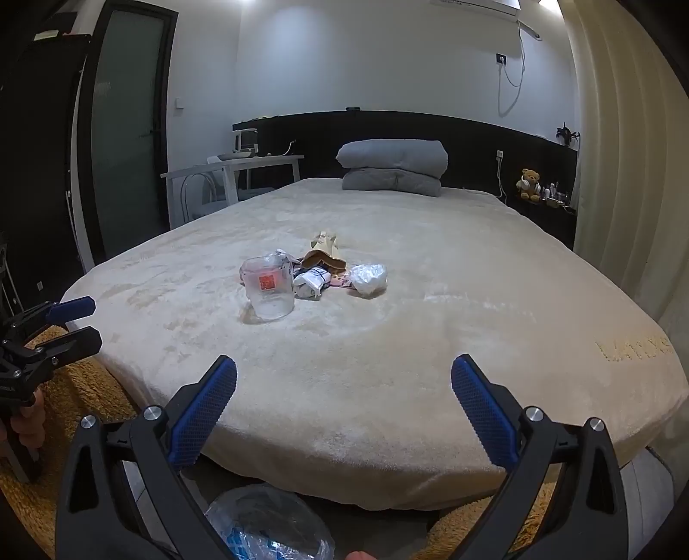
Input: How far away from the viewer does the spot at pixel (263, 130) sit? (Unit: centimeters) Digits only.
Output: 196.0
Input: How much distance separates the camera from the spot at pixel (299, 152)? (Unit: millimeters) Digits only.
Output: 1989
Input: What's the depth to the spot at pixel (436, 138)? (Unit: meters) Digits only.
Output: 1.694
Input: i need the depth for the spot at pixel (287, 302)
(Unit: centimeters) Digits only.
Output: 35.7
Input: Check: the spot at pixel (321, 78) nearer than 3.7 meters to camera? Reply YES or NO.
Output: YES.
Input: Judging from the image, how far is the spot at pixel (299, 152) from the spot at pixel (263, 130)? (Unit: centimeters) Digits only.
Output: 42.2
